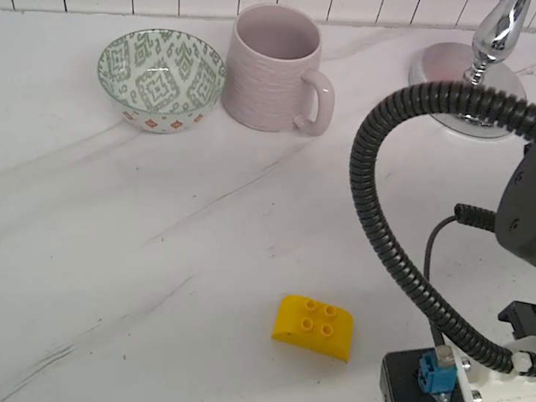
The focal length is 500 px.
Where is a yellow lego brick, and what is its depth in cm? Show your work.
Location: (313, 326)
Endpoints: (277, 314), (351, 337)
Size in the image = √((351 − 277)² + (337 − 314)²) = 77 px
Physical size ≈ 6.0 cm
Distance = focal length × physical size / size in the image = 500 × 6.0 / 77 = 39.0 cm
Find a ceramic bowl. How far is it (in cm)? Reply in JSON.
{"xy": [161, 70], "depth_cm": 51.2}
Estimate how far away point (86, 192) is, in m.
0.439
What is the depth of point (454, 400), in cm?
21.7
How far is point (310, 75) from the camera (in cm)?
47.5
